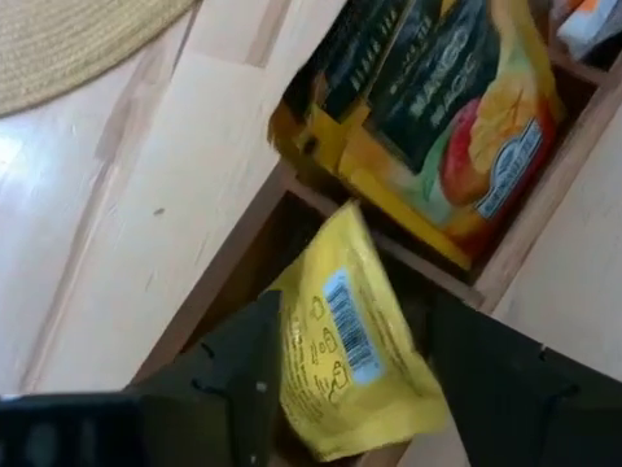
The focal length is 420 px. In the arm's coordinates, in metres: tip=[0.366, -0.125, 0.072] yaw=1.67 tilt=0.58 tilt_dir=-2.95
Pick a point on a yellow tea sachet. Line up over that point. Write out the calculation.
Yellow tea sachet: pixel (345, 339)
Spot straight below the gripper: (362, 310)
Gap right in the picture ≈ -0.005 m
Gap up in the picture ≈ -0.008 m
Picture right, in the arm's axes = (cos(yaw), sin(yaw)) = (cos(1.67), sin(1.67)) = (-0.099, 0.995)
Picture up, in the arm's axes = (-sin(yaw), cos(yaw)) = (-0.995, -0.099)
Move = gap right × picture right + gap up × picture up = -0.005 × (-0.099, 0.995) + (-0.008) × (-0.995, -0.099) = (0.008, -0.004) m
New position = tip + move = (0.366, -0.125) + (0.008, -0.004) = (0.374, -0.129) m
Distance to move = √(0.008² + (-0.004)²) = 0.009 m
Lined up already (within 0.02 m)? 0.009 < 0.02, so yes
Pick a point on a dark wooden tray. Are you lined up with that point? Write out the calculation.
Dark wooden tray: pixel (529, 222)
Spot straight below the gripper: (362, 310)
Gap right in the picture ≈ 0.048 m
Gap up in the picture ≈ 0.024 m
Picture right, in the arm's axes = (cos(yaw), sin(yaw)) = (cos(1.67), sin(1.67)) = (-0.099, 0.995)
Picture up, in the arm's axes = (-sin(yaw), cos(yaw)) = (-0.995, -0.099)
Move = gap right × picture right + gap up × picture up = 0.048 × (-0.099, 0.995) + 0.024 × (-0.995, -0.099) = (-0.029, 0.045) m
New position = tip + move = (0.366, -0.125) + (-0.029, 0.045) = (0.337, -0.080) m
Distance to move = √((-0.029)² + 0.045²) = 0.054 m
Lined up (within 0.02 m)? 0.054 ≥ 0.02, so no
